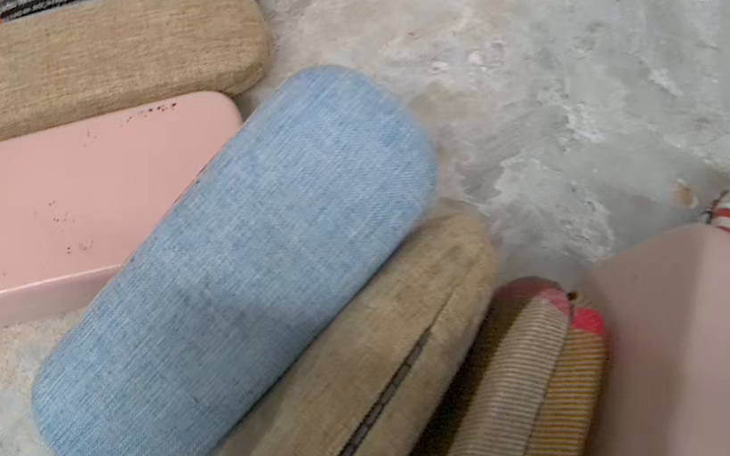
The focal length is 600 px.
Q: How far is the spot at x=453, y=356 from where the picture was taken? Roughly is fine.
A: 19 cm.
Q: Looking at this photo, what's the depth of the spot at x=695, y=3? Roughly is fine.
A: 32 cm.
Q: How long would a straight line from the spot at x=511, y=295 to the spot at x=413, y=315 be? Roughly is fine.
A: 3 cm.
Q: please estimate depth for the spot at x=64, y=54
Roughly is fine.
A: 24 cm.
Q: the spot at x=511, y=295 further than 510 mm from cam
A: No.
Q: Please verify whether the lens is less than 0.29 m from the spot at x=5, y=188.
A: Yes.
